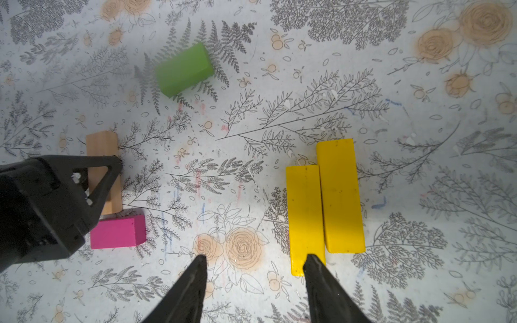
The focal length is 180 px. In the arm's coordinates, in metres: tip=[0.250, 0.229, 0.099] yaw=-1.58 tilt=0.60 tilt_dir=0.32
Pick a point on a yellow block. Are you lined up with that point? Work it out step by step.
Yellow block: pixel (304, 192)
Spot straight below the gripper: (275, 225)
Offset right in the image ≈ 0.027 m
Offset up in the image ≈ 0.032 m
Image right, in the arm's axes = (cos(yaw), sin(yaw)) = (cos(-1.58), sin(-1.58)) = (-0.009, -1.000)
Image up, in the arm's axes = (-sin(yaw), cos(yaw)) = (1.000, -0.009)
Move = offset right * image right + offset up * image up = 0.027 * (-0.009, -1.000) + 0.032 * (1.000, -0.009) = (0.032, -0.027) m
New position = tip + move = (0.250, 0.229) + (0.032, -0.027) = (0.282, 0.202) m
Distance to move = sqrt(0.032^2 + (-0.027)^2) = 0.042 m
Lined up (within 0.02 m)? 0.042 >= 0.02, so no
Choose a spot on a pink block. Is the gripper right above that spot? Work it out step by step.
Pink block: pixel (117, 232)
Spot straight below the gripper: (275, 225)
Offset right in the image ≈ -0.170 m
Offset up in the image ≈ -0.013 m
Image right, in the arm's axes = (cos(yaw), sin(yaw)) = (cos(-1.58), sin(-1.58)) = (-0.009, -1.000)
Image up, in the arm's axes = (-sin(yaw), cos(yaw)) = (1.000, -0.009)
Move = offset right * image right + offset up * image up = -0.170 * (-0.009, -1.000) + (-0.013) * (1.000, -0.009) = (-0.011, 0.170) m
New position = tip + move = (0.250, 0.229) + (-0.011, 0.170) = (0.239, 0.399) m
Distance to move = sqrt((-0.011)^2 + 0.170^2) = 0.170 m
Lined up (within 0.02 m)? 0.170 >= 0.02, so no
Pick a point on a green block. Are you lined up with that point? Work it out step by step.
Green block: pixel (187, 69)
Spot straight below the gripper: (275, 225)
Offset right in the image ≈ -0.092 m
Offset up in the image ≈ 0.151 m
Image right, in the arm's axes = (cos(yaw), sin(yaw)) = (cos(-1.58), sin(-1.58)) = (-0.009, -1.000)
Image up, in the arm's axes = (-sin(yaw), cos(yaw)) = (1.000, -0.009)
Move = offset right * image right + offset up * image up = -0.092 * (-0.009, -1.000) + 0.151 * (1.000, -0.009) = (0.152, 0.091) m
New position = tip + move = (0.250, 0.229) + (0.152, 0.091) = (0.402, 0.320) m
Distance to move = sqrt(0.152^2 + 0.091^2) = 0.177 m
Lined up (within 0.02 m)? 0.177 >= 0.02, so no
